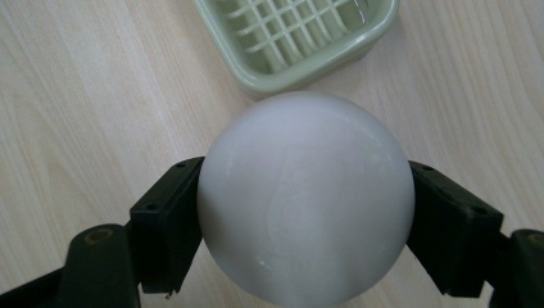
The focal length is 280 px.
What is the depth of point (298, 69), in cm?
12.7
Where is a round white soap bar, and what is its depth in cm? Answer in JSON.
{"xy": [307, 184], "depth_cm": 6.9}
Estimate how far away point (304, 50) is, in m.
0.141
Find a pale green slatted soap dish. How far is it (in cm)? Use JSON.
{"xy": [284, 40], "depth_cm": 14.2}
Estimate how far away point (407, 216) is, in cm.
7.5
